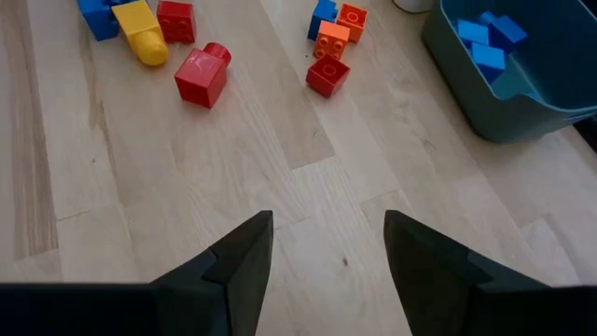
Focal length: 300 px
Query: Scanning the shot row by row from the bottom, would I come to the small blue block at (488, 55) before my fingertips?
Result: No.
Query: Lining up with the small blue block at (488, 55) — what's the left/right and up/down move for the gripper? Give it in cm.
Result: Shift 19.7 centimeters to the right and 5.9 centimeters up.
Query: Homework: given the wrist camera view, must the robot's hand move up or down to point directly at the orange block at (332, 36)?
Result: The gripper should go up.
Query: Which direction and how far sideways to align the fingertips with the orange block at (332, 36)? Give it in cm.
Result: Looks like 2.2 centimeters to the right.
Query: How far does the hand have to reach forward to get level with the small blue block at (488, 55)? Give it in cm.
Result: That'd be 25.9 centimeters.
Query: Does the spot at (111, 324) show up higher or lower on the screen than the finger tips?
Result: In the picture, the spot at (111, 324) appears lower than the finger tips.
